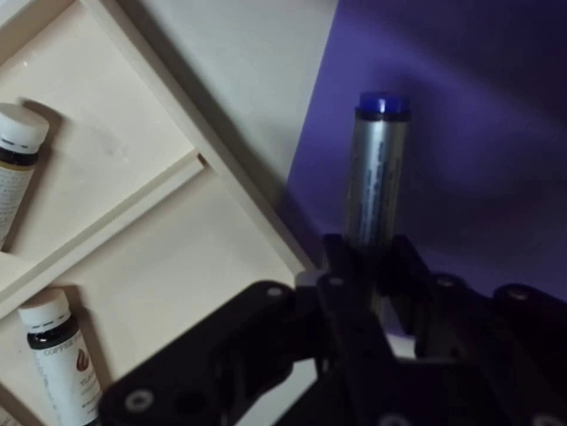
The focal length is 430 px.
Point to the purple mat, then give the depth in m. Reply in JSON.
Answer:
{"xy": [476, 200], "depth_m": 0.221}

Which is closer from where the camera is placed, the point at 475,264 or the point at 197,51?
the point at 197,51

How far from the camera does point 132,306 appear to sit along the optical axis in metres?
0.238

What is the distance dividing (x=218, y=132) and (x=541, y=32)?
6.08 inches

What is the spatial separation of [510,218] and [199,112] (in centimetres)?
16.6

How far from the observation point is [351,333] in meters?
0.095

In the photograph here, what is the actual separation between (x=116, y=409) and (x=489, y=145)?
19.9 cm

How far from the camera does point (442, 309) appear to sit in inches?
4.40

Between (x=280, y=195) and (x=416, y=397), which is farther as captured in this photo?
(x=280, y=195)

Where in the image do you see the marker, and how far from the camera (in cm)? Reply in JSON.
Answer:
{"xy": [375, 171], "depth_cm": 15.2}

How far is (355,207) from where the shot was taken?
0.524 ft

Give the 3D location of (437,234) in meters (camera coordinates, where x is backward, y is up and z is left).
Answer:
(-0.227, -0.011, -0.081)

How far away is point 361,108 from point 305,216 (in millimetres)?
82

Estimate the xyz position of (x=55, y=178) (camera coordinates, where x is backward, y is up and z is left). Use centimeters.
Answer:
(-21.4, 1.7, 11.1)

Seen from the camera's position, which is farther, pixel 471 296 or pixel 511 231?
pixel 511 231

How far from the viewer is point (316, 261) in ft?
0.756

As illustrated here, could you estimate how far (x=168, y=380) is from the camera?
0.087 metres

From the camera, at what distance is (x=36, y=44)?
7.64 inches

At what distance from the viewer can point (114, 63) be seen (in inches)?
7.77
